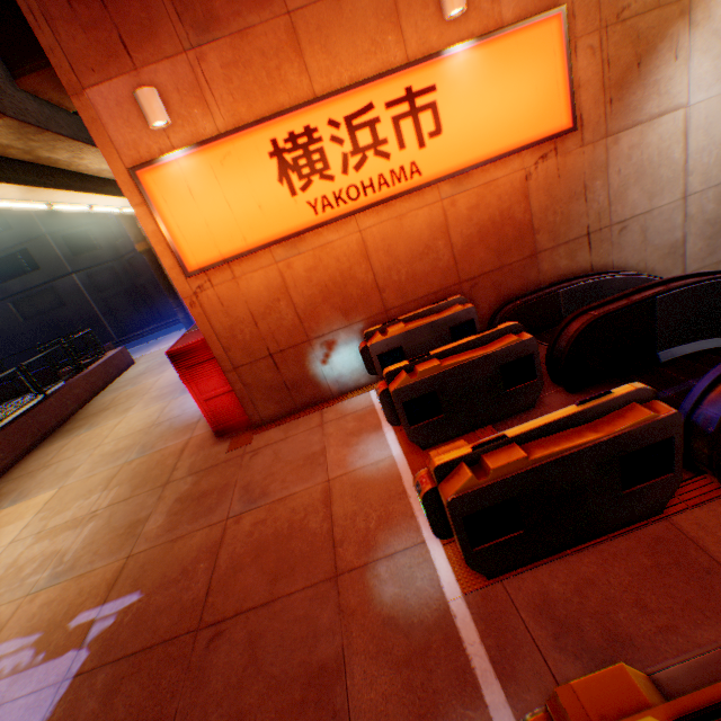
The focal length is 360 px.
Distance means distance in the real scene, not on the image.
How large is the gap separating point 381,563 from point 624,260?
23.6 ft

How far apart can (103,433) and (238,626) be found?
28.8 feet

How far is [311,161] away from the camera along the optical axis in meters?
5.50

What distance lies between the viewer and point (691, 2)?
18.5 ft

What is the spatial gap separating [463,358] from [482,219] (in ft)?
10.4

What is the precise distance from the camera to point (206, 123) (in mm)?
5305

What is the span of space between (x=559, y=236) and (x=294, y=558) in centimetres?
685

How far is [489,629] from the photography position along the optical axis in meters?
2.86

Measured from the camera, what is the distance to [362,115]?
17.6 feet

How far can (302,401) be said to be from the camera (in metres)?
7.15

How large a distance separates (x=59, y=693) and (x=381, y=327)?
5840 millimetres

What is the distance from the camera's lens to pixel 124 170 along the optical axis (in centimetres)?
537

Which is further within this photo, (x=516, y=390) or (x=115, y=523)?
(x=115, y=523)

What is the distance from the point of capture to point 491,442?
114 inches

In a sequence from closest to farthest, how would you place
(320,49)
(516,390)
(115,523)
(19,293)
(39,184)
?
(516,390), (320,49), (115,523), (39,184), (19,293)

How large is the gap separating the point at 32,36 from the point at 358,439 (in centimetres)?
1032

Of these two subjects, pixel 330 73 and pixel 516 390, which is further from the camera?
pixel 330 73

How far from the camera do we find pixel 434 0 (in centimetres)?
516

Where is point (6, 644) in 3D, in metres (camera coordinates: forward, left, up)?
(4.39, 4.32, -3.47)

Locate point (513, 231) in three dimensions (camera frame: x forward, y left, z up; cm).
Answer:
(652, -276, 233)

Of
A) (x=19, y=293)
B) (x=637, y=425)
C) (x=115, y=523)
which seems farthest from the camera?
(x=19, y=293)

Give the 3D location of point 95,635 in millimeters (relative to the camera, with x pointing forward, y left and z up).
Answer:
(4070, 2995, -3110)
